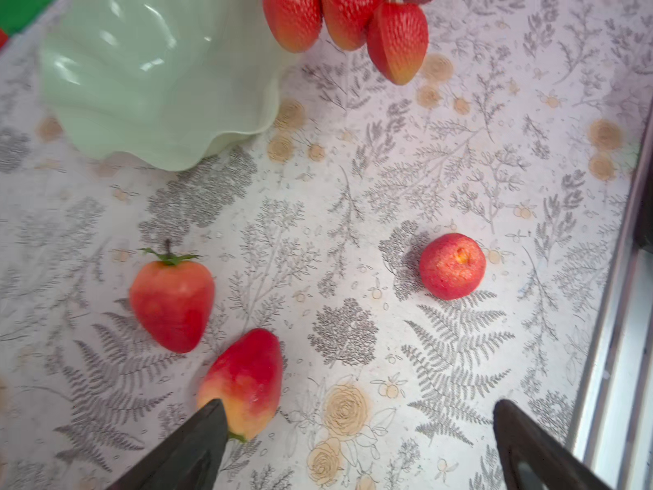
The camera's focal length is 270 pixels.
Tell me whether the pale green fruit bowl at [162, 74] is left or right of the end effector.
Left!
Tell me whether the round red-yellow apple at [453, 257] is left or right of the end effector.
Right!
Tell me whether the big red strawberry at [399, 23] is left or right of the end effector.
Right!
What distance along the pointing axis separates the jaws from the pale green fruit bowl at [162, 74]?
About 28.4 cm, forward only.
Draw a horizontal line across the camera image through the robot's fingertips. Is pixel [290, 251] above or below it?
Pixel [290, 251] appears above the robot's fingertips in the camera image.
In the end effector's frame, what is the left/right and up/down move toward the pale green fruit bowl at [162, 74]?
It's 21.2 cm left and 11.7 cm up.
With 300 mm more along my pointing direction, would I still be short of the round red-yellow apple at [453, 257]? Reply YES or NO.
NO.
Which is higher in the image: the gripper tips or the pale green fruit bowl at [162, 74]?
In the image, the pale green fruit bowl at [162, 74] appears higher than the gripper tips.
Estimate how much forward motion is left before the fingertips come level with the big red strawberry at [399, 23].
About 10.7 cm, forward only.
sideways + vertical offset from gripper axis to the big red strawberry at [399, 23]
It's 1.9 cm right and 12.2 cm up.
